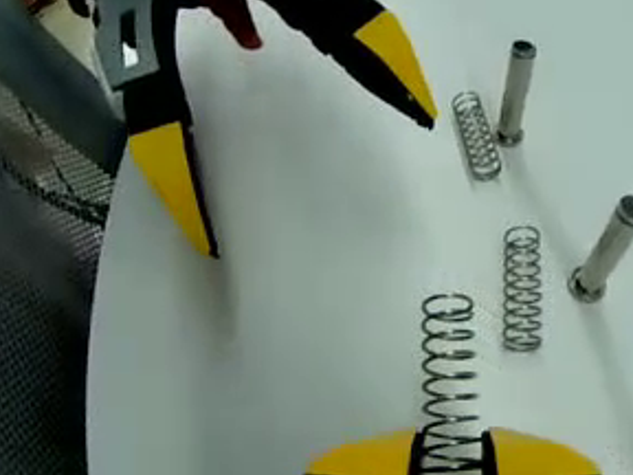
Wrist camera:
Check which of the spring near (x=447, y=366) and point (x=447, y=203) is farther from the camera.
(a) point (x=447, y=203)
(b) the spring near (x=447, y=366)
a
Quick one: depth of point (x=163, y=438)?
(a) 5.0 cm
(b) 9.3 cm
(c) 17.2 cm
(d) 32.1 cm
c
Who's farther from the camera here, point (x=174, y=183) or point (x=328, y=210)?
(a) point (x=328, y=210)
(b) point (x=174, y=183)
a
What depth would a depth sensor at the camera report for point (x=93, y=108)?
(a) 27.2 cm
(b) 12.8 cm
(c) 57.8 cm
a
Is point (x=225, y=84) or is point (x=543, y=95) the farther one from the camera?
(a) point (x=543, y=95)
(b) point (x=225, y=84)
b
